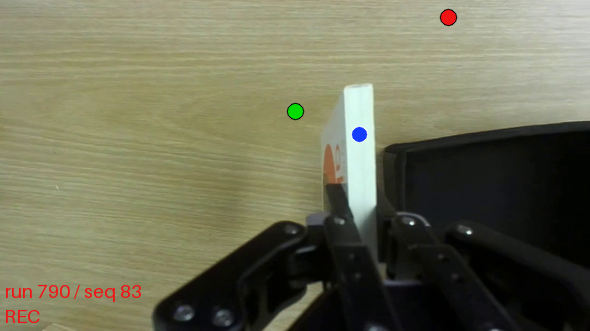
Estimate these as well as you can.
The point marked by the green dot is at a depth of 31.7 centimetres.
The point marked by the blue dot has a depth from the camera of 15.1 centimetres.
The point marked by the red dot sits 29.5 centimetres from the camera.
